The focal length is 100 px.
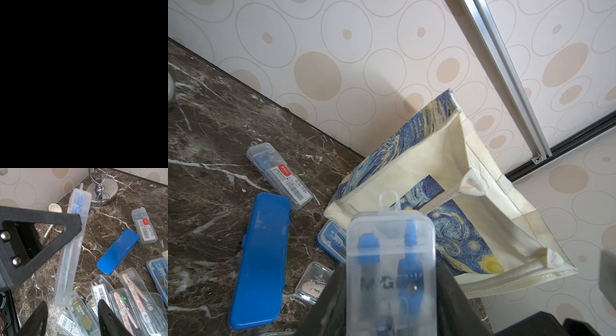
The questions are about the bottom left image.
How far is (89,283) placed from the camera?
31.2 cm

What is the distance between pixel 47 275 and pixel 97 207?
341mm

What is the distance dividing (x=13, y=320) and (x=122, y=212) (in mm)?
547

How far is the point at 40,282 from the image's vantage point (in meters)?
0.346

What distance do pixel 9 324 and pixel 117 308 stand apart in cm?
35.8

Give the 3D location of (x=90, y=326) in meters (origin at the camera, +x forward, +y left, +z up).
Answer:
(0.237, -0.014, -0.170)

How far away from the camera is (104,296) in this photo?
0.834ft

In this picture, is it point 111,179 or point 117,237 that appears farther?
point 111,179

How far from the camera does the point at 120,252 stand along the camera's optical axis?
313 mm

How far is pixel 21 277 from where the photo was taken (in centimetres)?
7.4

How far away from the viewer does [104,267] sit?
1.002 ft

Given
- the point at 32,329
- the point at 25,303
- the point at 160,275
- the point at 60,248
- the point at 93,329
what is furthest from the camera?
the point at 25,303

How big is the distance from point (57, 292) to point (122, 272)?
0.746ft

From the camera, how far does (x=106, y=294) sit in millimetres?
256

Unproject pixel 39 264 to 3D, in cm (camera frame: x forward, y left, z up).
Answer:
(7.9, 4.0, -1.0)

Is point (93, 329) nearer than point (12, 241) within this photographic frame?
No

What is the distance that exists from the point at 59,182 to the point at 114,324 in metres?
0.620

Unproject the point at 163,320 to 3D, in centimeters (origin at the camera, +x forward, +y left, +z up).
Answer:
(21.5, -15.8, -13.0)

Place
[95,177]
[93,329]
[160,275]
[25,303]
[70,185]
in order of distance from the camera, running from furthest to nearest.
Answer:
[70,185]
[95,177]
[25,303]
[160,275]
[93,329]

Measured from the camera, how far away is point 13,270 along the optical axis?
0.071 meters

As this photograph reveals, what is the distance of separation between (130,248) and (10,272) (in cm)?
31.8

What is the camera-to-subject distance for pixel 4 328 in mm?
294
